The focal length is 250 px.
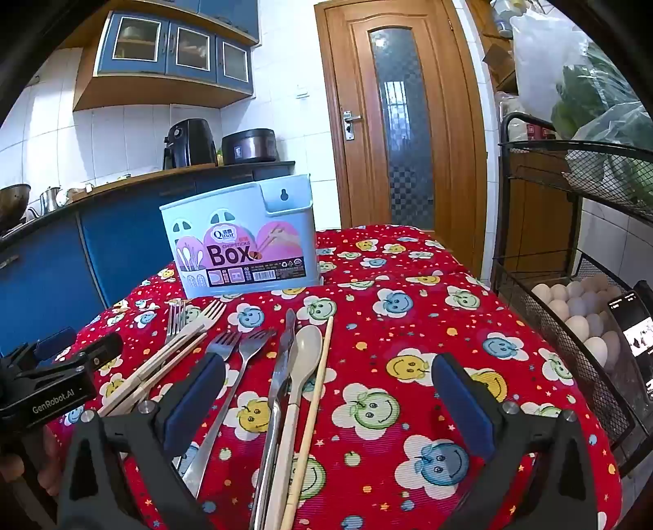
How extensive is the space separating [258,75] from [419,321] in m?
1.798

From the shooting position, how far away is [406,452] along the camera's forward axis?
0.105 metres

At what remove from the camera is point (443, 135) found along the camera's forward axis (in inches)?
42.37

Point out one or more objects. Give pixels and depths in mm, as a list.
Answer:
- cream spoon [302, 351]: 186 mm
- chopstick [320, 383]: 157 mm
- red smiley-apple tablecloth [429, 326]: 194 mm
- knife [282, 359]: 188 mm

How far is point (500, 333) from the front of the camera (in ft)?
0.546

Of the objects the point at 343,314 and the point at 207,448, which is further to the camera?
the point at 343,314

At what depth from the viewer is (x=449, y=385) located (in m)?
0.088

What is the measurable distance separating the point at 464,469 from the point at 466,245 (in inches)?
57.14

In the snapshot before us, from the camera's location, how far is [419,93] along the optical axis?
3.316ft

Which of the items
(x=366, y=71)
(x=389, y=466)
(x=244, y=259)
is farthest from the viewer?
(x=366, y=71)

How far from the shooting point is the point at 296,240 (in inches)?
10.59

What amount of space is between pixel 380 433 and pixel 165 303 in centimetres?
33.8

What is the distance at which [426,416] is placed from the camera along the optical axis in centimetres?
12.2

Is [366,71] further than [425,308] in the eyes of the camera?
Yes

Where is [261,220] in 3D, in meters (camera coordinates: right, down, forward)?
(-0.070, -0.067, 0.256)

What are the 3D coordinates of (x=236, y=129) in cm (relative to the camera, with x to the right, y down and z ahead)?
(-62.8, -106.3, 140.7)

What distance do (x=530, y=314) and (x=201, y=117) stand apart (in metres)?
1.858

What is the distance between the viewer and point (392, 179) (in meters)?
1.297
